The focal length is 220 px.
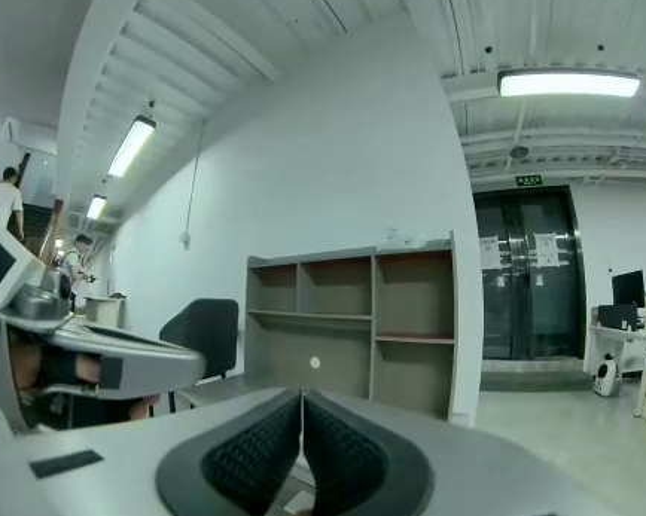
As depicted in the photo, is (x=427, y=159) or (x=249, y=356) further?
(x=249, y=356)

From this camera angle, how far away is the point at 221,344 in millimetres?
1004

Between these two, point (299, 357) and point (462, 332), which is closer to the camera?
point (462, 332)

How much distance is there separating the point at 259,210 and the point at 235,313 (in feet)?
1.97

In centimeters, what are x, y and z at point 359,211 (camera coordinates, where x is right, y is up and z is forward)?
(15.4, 19.5, 93.9)

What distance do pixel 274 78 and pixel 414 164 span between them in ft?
4.36

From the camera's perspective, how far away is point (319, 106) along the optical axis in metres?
1.17

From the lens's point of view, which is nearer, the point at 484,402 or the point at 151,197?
the point at 484,402

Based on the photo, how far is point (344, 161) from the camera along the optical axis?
101.9 cm

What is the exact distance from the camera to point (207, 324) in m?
0.93

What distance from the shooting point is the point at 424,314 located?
2.410 ft

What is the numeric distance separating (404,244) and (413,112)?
25.34 inches

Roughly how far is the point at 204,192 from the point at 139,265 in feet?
5.49

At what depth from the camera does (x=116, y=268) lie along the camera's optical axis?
312.7 centimetres

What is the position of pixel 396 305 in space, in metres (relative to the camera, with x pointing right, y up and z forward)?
(0.272, -0.171, 0.791)

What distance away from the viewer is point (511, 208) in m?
2.71

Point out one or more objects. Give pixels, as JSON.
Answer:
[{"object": "green sign", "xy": [532, 182]}]

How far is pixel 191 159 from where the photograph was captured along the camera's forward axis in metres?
1.94
